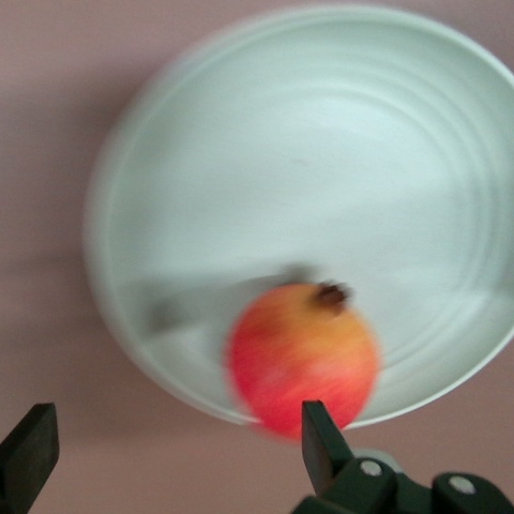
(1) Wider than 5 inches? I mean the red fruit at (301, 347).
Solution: no
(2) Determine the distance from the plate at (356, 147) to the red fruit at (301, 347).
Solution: about 4.1 inches
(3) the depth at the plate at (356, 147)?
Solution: about 8.3 inches
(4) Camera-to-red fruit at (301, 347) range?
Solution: about 7.7 inches
